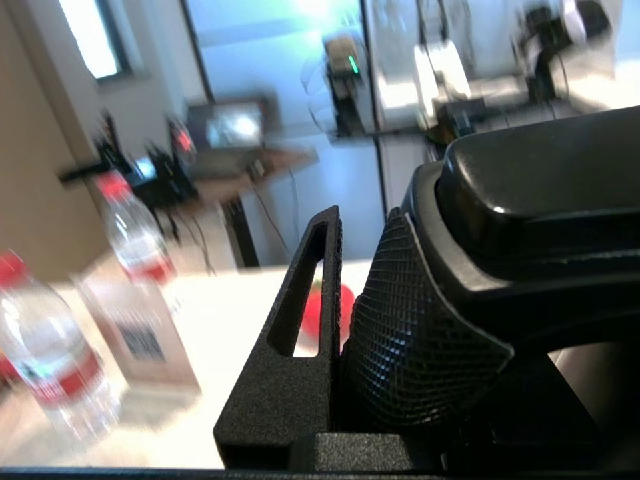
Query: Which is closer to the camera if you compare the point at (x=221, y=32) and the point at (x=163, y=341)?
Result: point at (x=163, y=341)
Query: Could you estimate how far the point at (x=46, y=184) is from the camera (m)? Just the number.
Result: 2.42
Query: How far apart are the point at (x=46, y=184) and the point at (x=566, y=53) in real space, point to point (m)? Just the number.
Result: 2.52
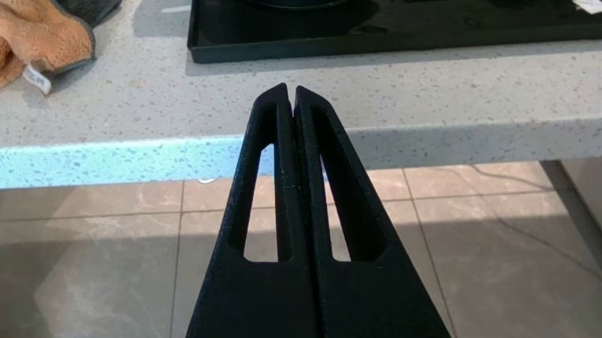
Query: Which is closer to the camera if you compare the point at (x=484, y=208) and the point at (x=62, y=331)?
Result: point at (x=62, y=331)
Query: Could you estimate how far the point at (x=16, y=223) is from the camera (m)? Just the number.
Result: 1.27
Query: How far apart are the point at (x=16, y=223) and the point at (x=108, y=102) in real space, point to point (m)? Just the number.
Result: 1.11
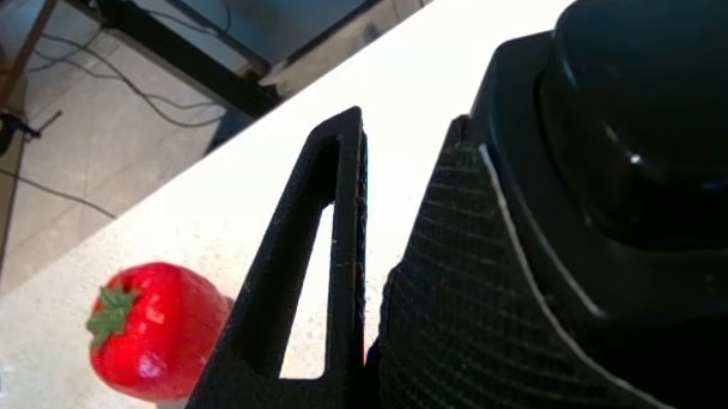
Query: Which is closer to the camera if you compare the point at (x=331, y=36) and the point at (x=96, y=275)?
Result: point at (x=96, y=275)
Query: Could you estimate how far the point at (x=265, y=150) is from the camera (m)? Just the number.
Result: 0.50
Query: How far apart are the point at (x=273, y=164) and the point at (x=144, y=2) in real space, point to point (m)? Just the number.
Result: 1.43
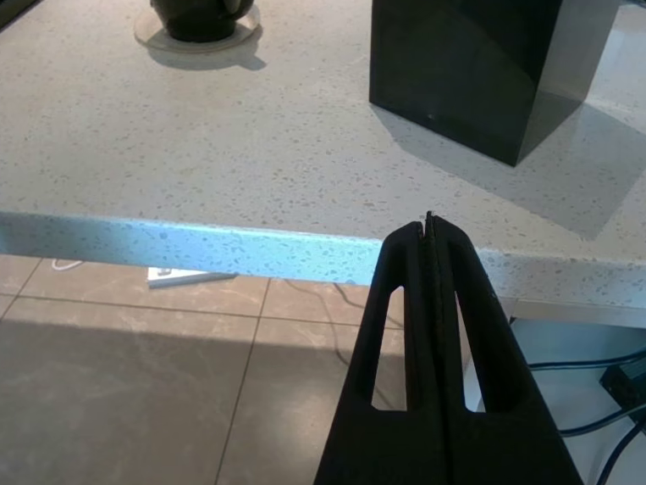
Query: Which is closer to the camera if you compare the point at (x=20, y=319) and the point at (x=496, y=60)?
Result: point at (x=496, y=60)
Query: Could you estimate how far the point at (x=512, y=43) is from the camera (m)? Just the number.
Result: 0.32
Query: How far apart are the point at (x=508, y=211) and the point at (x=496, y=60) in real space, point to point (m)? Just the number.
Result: 0.09
